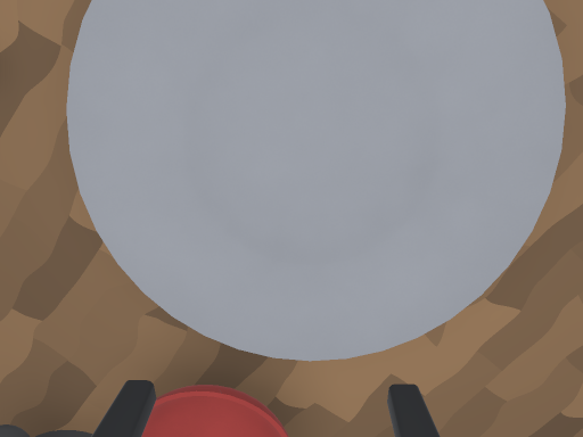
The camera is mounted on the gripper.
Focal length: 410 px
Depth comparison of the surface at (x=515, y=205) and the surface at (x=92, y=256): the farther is the surface at (x=92, y=256).
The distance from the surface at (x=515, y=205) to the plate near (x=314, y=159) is 97 millimetres.
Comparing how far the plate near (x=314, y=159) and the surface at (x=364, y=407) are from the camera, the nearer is the plate near (x=314, y=159).
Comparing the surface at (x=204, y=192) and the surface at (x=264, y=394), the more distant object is the surface at (x=264, y=394).
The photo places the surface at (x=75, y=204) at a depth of 216 millimetres.
